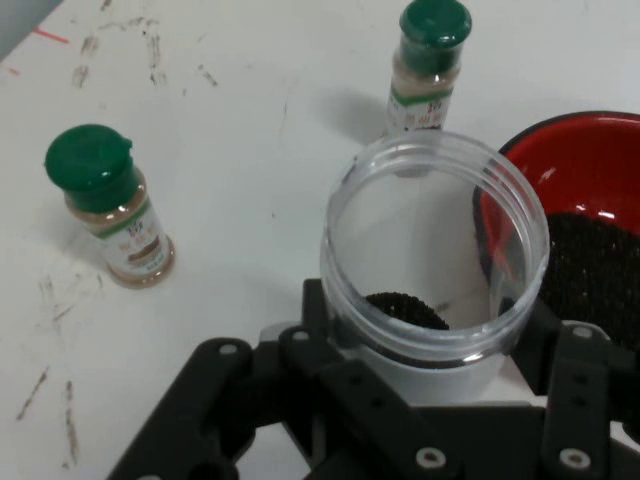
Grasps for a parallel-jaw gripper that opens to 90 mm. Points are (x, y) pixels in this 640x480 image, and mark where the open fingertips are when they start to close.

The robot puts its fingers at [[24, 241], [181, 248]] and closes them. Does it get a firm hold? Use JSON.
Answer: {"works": false, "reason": "slips"}

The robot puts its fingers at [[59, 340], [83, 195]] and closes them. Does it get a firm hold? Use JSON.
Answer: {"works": false, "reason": "finger_hits_object"}

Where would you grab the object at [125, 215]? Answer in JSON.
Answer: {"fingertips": [[47, 220], [165, 164]]}

